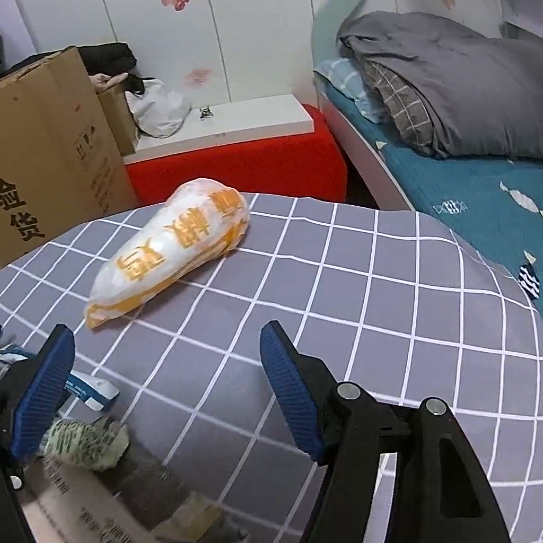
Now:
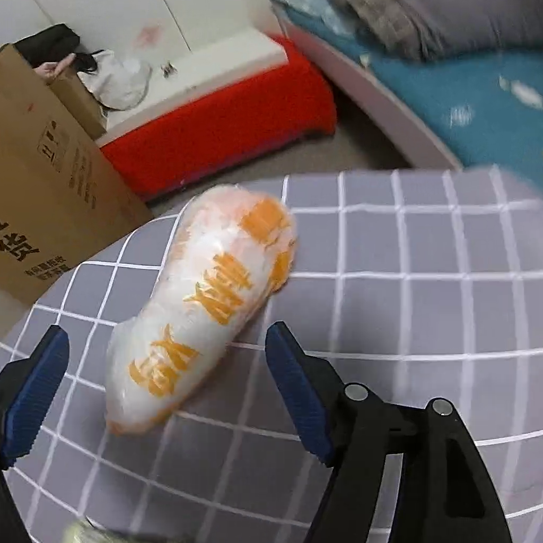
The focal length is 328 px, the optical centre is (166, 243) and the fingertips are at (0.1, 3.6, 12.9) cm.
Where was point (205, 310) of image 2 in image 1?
[174, 235]
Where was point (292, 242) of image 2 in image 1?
[243, 221]
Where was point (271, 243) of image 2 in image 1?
[228, 214]
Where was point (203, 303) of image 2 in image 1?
[174, 231]
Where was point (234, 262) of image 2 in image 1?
[200, 215]
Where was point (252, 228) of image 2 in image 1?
[216, 201]
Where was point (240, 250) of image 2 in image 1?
[205, 210]
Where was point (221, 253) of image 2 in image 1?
[194, 207]
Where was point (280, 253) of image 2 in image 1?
[234, 225]
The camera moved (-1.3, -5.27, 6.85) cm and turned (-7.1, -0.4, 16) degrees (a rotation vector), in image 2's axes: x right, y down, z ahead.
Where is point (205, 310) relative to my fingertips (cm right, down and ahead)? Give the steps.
In image 1: (174, 235)
Lens distortion: small
With the camera's turn undone = (174, 235) rotated by (7.1, 0.4, -16) degrees = (168, 192)
Parallax in y = 192 - 310 = -118 px
Pixels from centre = 192 - 243 = -51 px
Depth = (focal length · move down - pixels from centre · move ahead) / parallax = (328 · (-5.27) - (-51) · 6.85) / (-118) = (-1728.56 - (-349.35)) / (-118) = -1379.21 / (-118) = 11.7 cm
Right of the camera = (x - centre x) · depth / focal length = (205 - 166) · 11.7 / 328 = 1.4 cm
Down from the camera = (y - centre y) · depth / focal length = (310 - 243) · 11.7 / 328 = 2.4 cm
Offset = (right, down, depth) - fingertips = (1.4, 2.4, 11.7) - (0.1, 3.6, 12.9) = (1.3, -1.2, -1.2) cm
Between the fingers? maybe
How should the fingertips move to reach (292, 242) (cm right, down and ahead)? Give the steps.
In image 1: (243, 221)
Lens distortion: small
With the camera's turn undone = (243, 221) rotated by (7.1, 0.4, -16) degrees = (232, 159)
Parallax in y = 159 - 242 = -83 px
Pixels from centre = 159 - 243 = -84 px
Depth = (focal length · move down - pixels from centre · move ahead) / parallax = (328 · (-5.27) - (-84) · 6.85) / (-83) = (-1728.56 - (-575.4)) / (-83) = -1153.16 / (-83) = 13.9 cm
Right of the camera ≈ 5.7 cm
Down from the camera ≈ 0.0 cm
Offset = (right, down, depth) - fingertips = (5.7, 0.0, 13.9) - (0.1, 3.6, 12.9) = (5.6, -3.6, 1.0) cm
Between the fingers? no
